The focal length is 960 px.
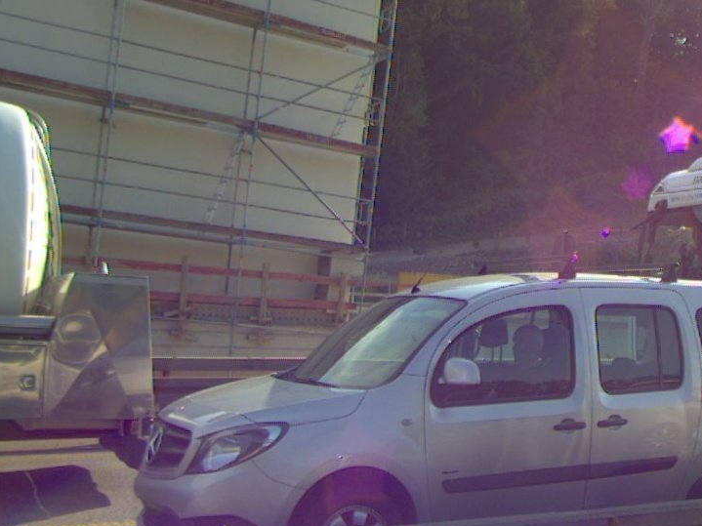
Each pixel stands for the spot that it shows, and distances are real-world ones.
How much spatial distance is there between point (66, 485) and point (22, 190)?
7.49 ft

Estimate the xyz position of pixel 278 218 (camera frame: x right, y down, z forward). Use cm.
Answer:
(-139, -85, 2017)

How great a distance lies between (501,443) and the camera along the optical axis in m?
5.41

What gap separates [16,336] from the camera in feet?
25.2

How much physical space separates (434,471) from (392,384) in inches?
22.5

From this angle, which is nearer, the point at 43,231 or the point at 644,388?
the point at 644,388

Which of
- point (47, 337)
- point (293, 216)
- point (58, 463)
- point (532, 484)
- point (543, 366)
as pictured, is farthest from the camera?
point (293, 216)

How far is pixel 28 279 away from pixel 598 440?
4955mm

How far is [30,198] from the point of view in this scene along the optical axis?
818cm

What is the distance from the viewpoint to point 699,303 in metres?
6.21

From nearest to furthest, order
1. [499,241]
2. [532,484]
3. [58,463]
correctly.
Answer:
[532,484], [58,463], [499,241]

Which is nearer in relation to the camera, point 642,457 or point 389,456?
point 389,456

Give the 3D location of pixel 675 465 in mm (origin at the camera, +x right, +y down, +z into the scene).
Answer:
(2114, 1277, 5995)

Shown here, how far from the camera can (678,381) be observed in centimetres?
588

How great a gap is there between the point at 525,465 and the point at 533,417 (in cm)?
29

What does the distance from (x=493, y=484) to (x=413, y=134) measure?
76121 millimetres

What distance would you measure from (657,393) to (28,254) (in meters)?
5.08

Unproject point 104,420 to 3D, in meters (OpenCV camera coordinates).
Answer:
(-1.93, 1.23, 8.06)

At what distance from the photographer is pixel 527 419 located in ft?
18.1

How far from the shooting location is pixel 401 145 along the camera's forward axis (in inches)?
3152

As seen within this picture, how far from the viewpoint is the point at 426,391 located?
531 centimetres

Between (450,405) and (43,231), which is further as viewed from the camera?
(43,231)

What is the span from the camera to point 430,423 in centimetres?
522
